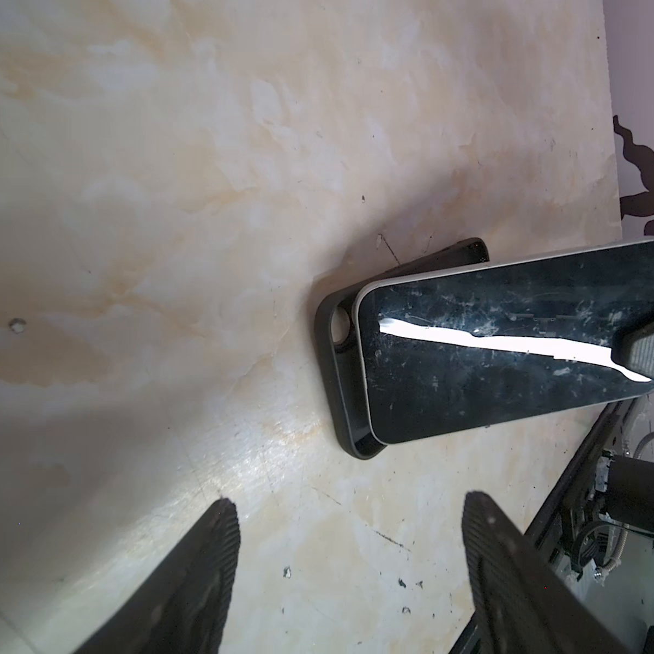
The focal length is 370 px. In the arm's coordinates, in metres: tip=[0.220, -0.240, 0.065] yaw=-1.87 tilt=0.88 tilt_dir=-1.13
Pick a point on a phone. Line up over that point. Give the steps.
Phone: pixel (486, 344)
Where the gripper would land: (243, 468)
Error right in the image ~ 0.084 m
Error up in the image ~ 0.043 m
Image right, in the arm's axes = (cos(yaw), sin(yaw)) = (cos(-1.87), sin(-1.87)) = (-0.295, -0.956)
Image up, in the arm's axes = (-sin(yaw), cos(yaw)) = (0.956, -0.295)
Move = error right * image right + error up * image up = 0.084 * (-0.295, -0.956) + 0.043 * (0.956, -0.295) = (0.016, -0.093) m
New position = tip + move = (0.220, -0.240) + (0.016, -0.093) = (0.236, -0.333) m
Length of the move = sqrt(0.016**2 + (-0.093)**2) = 0.094 m
Already lined up (within 0.02 m)? 0.094 >= 0.02, so no
